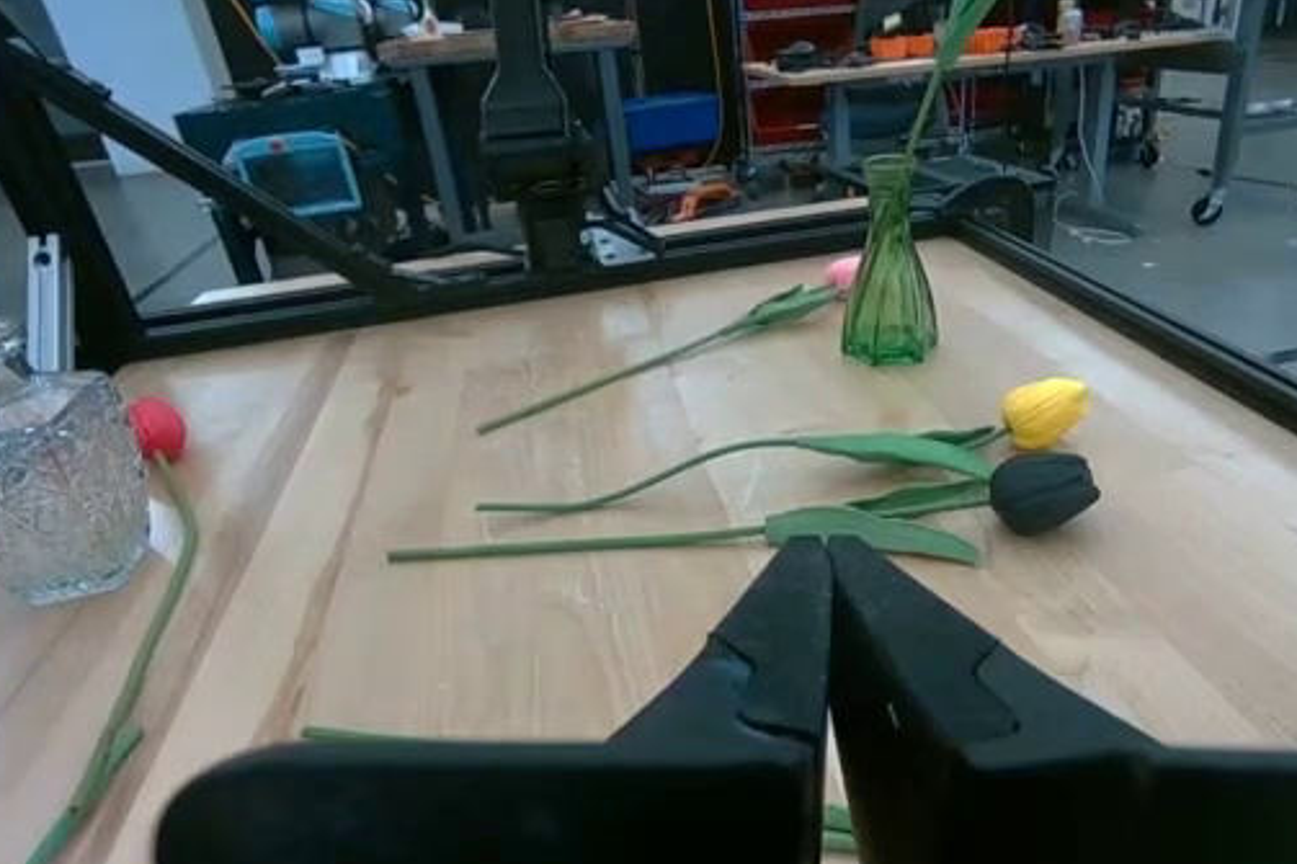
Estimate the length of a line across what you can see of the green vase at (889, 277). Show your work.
Actual span ≈ 13.2 cm
Edge pixels: (889, 156), (889, 364)
Apparent span = 364 - 156 = 208 px
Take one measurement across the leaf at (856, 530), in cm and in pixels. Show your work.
Actual span ≈ 9.2 cm
Edge pixels: (766, 522), (967, 541)
Apparent span = √((967 - 766)² + (541 - 522)²) = 202 px
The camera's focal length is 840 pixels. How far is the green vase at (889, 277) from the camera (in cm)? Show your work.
Depth = focal length · actual span / apparent span = 840 · 13.2 / 208 = 53.3 cm
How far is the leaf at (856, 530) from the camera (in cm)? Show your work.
Depth = focal length · actual span / apparent span = 840 · 9.2 / 202 = 38.3 cm
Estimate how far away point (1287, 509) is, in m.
0.378
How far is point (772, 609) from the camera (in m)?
0.080
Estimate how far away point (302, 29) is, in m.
2.364
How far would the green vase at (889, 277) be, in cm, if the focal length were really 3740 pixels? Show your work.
Depth = focal length · actual span / apparent span = 3740 · 13.2 / 208 = 237.3 cm
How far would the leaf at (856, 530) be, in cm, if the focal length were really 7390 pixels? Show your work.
Depth = focal length · actual span / apparent span = 7390 · 9.2 / 202 = 336.6 cm
